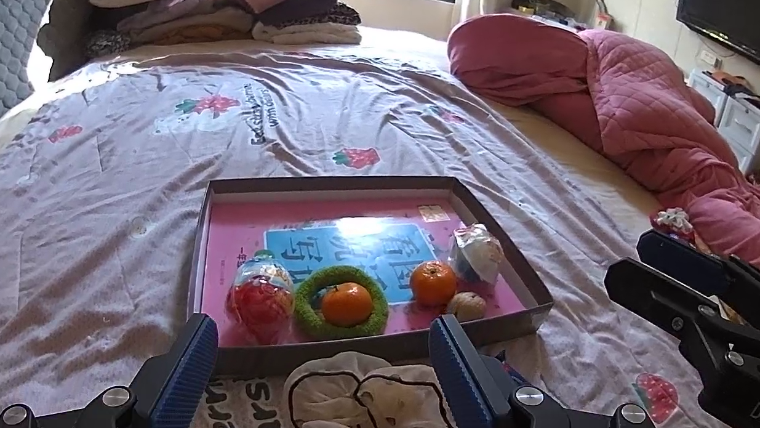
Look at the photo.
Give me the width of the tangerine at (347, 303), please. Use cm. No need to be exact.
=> 4 cm
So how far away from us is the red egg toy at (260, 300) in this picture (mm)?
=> 250 mm
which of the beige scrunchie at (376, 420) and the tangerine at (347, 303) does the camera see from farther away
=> the tangerine
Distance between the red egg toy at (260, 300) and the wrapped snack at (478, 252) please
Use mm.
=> 189 mm
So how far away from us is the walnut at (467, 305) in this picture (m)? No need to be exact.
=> 0.28 m
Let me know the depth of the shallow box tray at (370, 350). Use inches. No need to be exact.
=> 10 in
